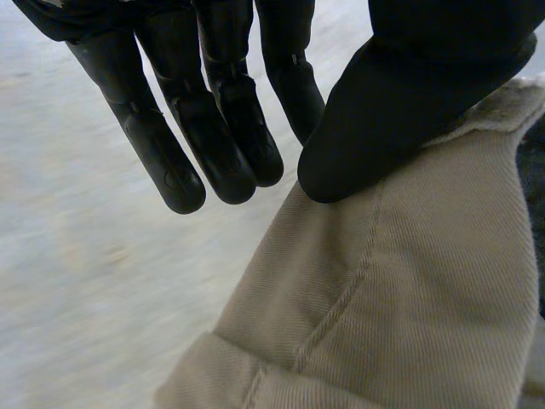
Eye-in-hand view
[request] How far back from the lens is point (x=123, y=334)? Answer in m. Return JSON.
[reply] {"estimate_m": 0.483}
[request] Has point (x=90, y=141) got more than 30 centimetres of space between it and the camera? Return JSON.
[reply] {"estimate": true}
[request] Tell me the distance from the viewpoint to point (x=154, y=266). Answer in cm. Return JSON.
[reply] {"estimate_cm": 51.5}
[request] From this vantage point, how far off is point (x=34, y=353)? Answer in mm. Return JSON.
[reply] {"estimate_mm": 451}
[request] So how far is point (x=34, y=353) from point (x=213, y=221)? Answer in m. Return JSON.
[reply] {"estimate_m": 0.305}
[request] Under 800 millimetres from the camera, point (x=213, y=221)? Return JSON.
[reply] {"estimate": true}
